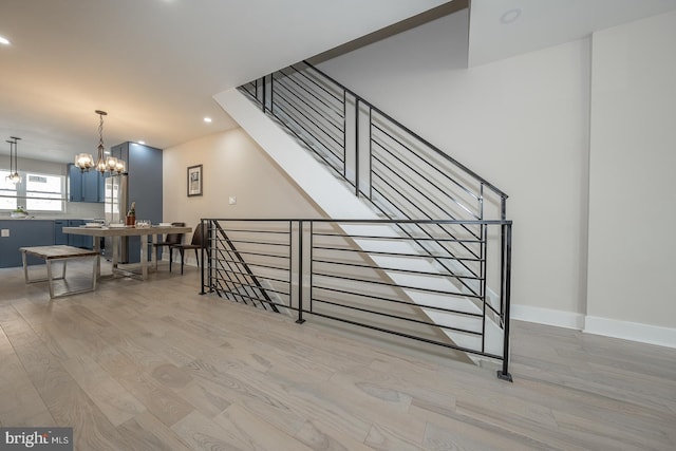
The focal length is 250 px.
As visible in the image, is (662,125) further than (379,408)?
Yes

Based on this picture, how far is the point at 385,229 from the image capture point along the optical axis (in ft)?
7.07

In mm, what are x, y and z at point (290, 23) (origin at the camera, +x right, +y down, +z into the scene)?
(-376, -1615, 1990)

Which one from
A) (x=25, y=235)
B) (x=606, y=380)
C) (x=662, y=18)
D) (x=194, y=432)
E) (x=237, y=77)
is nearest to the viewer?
(x=194, y=432)

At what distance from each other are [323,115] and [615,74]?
2.73 m

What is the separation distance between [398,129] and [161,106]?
3.21 metres

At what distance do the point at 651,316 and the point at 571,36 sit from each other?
2256 millimetres

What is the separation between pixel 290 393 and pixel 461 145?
8.37 feet

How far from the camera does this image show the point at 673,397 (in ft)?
4.23

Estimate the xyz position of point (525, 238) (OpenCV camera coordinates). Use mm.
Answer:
(1722, 116, 2283)

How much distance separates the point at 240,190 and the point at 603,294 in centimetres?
453

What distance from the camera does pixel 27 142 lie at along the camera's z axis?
4840 mm

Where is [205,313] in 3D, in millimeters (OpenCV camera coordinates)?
(-1237, 818, 2320)

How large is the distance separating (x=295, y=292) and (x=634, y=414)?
3169 mm

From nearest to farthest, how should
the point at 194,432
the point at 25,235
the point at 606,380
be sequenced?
the point at 194,432
the point at 606,380
the point at 25,235

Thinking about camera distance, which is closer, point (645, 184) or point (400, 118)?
point (645, 184)

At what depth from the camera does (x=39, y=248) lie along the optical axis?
3273 mm

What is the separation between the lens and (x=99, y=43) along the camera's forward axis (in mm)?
2197

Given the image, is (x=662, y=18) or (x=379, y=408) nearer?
(x=379, y=408)

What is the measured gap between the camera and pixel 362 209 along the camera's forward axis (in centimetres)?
218

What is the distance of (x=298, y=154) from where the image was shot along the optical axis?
2.50m

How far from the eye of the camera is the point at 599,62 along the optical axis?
1.95m

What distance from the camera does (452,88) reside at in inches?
100
